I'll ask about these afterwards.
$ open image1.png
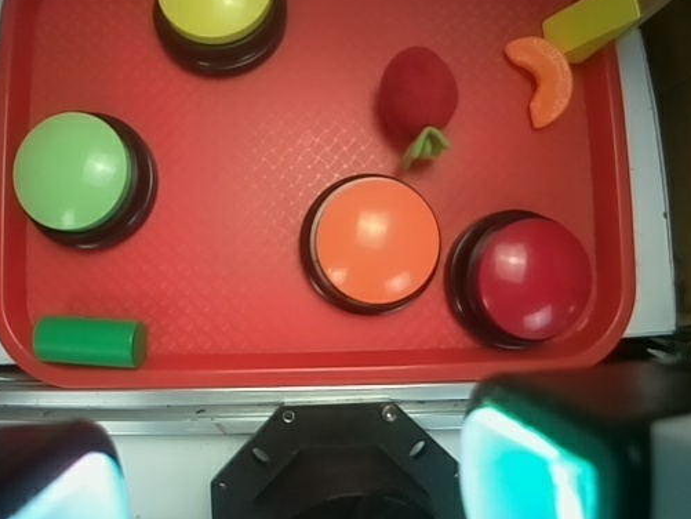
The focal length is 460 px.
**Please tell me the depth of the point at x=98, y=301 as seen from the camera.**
Around 27.2cm.

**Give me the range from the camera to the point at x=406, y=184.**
Around 27.3cm.

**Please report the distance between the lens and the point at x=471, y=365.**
Around 28.6cm.

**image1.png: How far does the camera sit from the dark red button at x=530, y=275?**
Around 27.4cm.

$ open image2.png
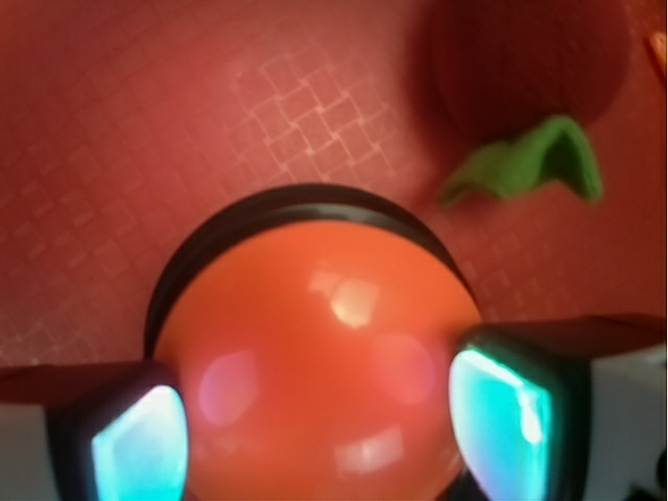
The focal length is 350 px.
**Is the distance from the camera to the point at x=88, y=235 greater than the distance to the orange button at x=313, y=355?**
Yep.

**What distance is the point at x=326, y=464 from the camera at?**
Around 6.9cm.

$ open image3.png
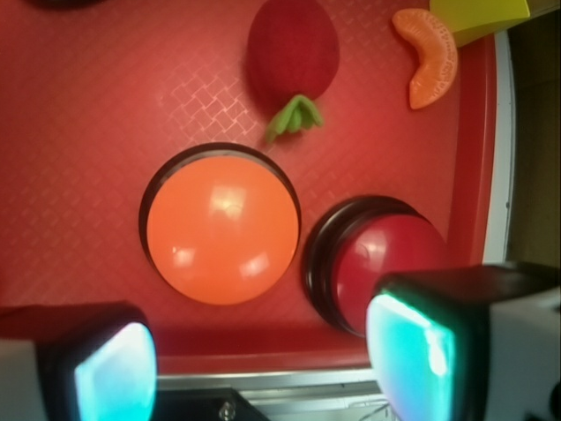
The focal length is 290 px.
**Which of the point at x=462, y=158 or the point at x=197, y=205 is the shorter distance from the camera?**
The point at x=197, y=205.

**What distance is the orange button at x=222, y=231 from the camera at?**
Around 13.3cm.

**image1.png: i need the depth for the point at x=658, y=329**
Around 31.9cm.

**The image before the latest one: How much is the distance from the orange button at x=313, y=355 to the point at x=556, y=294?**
Around 8.8cm.

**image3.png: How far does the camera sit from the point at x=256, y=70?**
Around 13.9cm.

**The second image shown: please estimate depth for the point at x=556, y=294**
Around 10.7cm.

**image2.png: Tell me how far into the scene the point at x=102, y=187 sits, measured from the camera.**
Around 8.7cm.

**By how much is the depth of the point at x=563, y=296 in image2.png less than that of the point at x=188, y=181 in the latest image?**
2.2cm.

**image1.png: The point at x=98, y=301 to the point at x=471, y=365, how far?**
Around 23.8cm.

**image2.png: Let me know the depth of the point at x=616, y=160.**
Around 10.6cm.

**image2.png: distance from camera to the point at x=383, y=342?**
Around 6.8cm.

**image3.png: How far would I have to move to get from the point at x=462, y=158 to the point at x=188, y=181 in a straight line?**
Around 17.7cm.

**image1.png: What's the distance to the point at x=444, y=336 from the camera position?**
Around 29.8cm.

